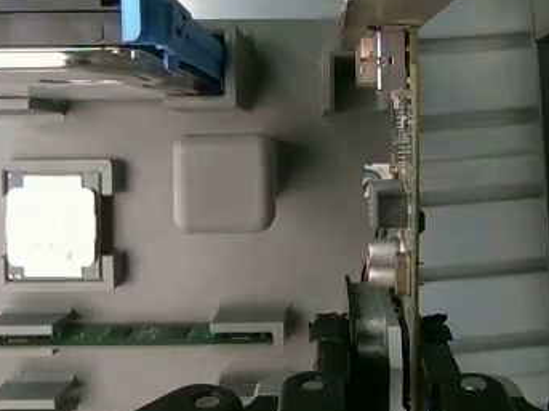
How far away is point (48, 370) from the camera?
1.133 feet

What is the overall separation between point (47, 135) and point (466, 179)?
217mm

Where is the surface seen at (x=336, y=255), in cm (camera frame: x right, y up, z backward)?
(3.3, -2.5, -32.7)

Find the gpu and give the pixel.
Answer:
[399,141]

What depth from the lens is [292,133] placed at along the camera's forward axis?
323 millimetres

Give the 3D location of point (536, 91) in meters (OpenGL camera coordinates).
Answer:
(0.132, 0.057, -0.300)

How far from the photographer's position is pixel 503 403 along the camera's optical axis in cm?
10.3

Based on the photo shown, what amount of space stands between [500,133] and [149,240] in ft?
0.622

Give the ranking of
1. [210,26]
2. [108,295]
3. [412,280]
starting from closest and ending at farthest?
[412,280]
[210,26]
[108,295]

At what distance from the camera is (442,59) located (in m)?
0.316

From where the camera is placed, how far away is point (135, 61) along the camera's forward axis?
0.621 feet

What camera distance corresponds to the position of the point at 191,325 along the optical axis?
1.088 feet

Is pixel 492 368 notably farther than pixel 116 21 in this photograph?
Yes

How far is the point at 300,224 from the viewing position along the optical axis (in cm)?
32.7

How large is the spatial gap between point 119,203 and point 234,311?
0.264ft

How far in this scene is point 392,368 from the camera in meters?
0.135

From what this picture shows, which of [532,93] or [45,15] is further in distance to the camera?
[532,93]

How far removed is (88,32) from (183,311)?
0.190 meters
